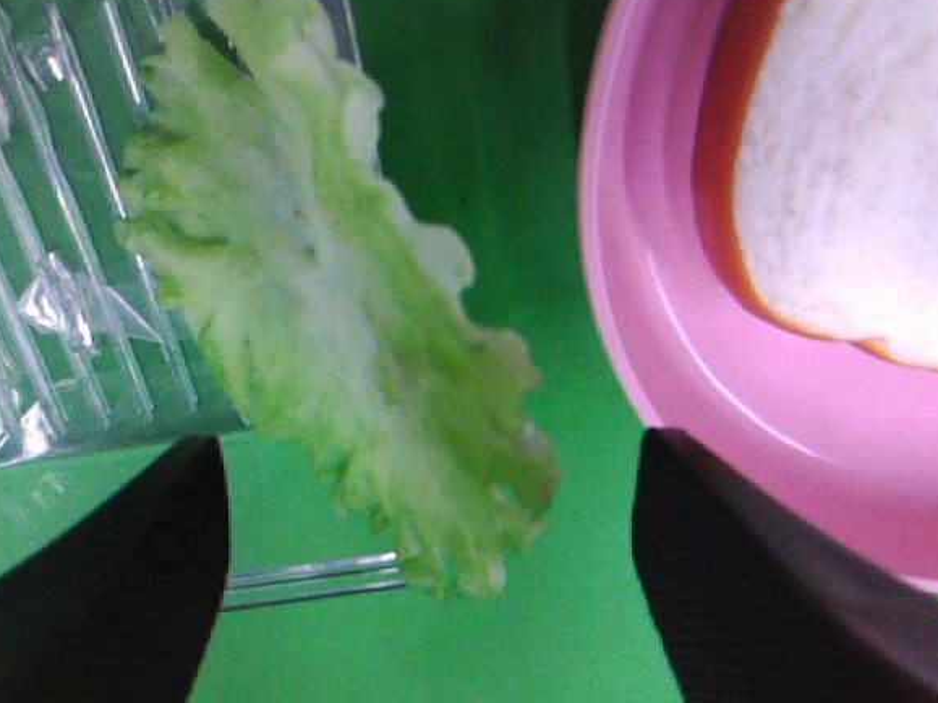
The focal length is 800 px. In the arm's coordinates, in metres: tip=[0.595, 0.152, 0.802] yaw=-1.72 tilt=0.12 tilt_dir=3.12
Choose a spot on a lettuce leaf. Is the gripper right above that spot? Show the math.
Lettuce leaf: pixel (318, 293)
Going straight down, the gripper lands at: (426, 473)
Offset right in the image: about -0.020 m
Offset up in the image: about 0.009 m
Image right, in the arm's axes = (cos(yaw), sin(yaw)) = (cos(-1.72), sin(-1.72)) = (-0.149, -0.989)
Image up, in the arm's axes = (-sin(yaw), cos(yaw)) = (0.989, -0.149)
Move = offset right * image right + offset up * image up = -0.020 * (-0.149, -0.989) + 0.009 * (0.989, -0.149) = (0.012, 0.018) m
New position = tip + move = (0.595, 0.152) + (0.012, 0.018) = (0.607, 0.170) m
Length of the move = sqrt(0.012^2 + 0.018^2) = 0.022 m
Lined up (within 0.02 m)? 0.022 >= 0.02, so no
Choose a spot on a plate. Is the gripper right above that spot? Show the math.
Plate: pixel (836, 428)
Going straight down, the gripper lands at: (426, 473)
Offset right in the image: about 0.099 m
Offset up in the image: about -0.031 m (measured parallel to the ground, though from here the point appears above the landing spot)
Image right, in the arm's axes = (cos(yaw), sin(yaw)) = (cos(-1.72), sin(-1.72)) = (-0.149, -0.989)
Image up, in the arm's axes = (-sin(yaw), cos(yaw)) = (0.989, -0.149)
Move = offset right * image right + offset up * image up = 0.099 * (-0.149, -0.989) + (-0.031) * (0.989, -0.149) = (-0.045, -0.093) m
New position = tip + move = (0.595, 0.152) + (-0.045, -0.093) = (0.550, 0.059) m
Length of the move = sqrt((-0.045)^2 + (-0.093)^2) = 0.103 m
Lined up (within 0.02 m)? 0.103 >= 0.02, so no
